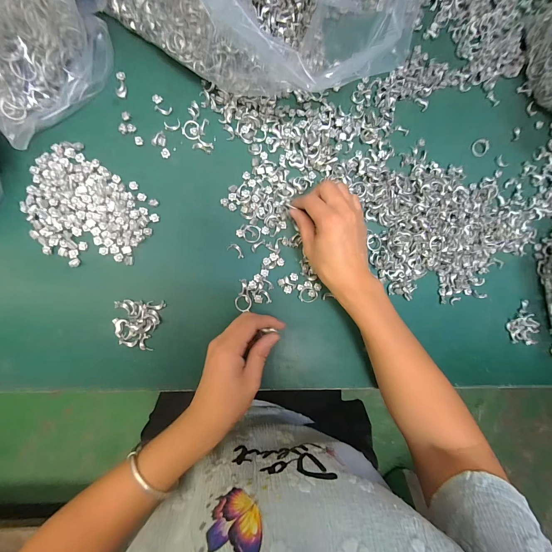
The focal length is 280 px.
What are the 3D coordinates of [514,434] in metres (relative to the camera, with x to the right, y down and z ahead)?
(1.034, 0.686, 1.200)

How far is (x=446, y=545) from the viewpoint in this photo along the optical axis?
0.188m

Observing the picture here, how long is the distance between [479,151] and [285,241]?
0.307m

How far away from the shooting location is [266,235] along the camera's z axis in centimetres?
33.4

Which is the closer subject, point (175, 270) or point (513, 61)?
point (175, 270)

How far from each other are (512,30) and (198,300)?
576 mm

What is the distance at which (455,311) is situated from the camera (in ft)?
1.207

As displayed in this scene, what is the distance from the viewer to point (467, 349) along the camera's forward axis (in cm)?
37.2

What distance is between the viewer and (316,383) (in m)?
0.339

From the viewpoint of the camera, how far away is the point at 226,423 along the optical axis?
0.792ft

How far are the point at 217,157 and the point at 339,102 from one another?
17.4 centimetres

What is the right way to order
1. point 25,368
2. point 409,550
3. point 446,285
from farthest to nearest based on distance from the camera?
point 446,285
point 25,368
point 409,550

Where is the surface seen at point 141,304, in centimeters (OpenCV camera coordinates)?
(-14.9, 3.2, 30.8)

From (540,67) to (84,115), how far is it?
594mm

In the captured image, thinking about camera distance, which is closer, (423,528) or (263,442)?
(423,528)

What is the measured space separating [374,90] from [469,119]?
0.144 metres

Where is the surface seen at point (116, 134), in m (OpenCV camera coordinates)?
(-0.179, -0.160, 0.311)

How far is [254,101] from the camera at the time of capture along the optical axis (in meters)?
0.333

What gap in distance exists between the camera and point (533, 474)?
1.202 metres

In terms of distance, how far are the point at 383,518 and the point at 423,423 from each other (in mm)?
125

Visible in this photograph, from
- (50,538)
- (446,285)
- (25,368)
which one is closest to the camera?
(50,538)

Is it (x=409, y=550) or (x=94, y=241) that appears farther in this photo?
(x=94, y=241)

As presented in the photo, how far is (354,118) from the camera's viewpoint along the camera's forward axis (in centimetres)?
35.7
